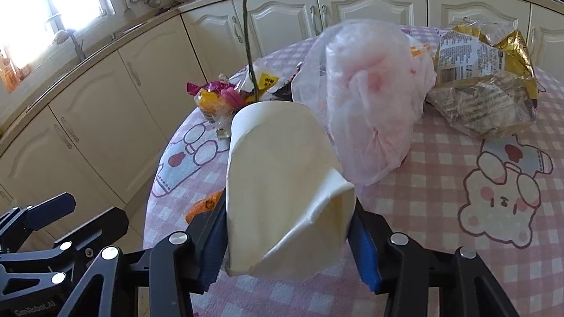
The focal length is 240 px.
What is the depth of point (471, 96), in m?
0.168
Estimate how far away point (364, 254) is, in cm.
7.7
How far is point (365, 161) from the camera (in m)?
0.145
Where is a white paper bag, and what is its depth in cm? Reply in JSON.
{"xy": [291, 202], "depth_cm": 9.9}
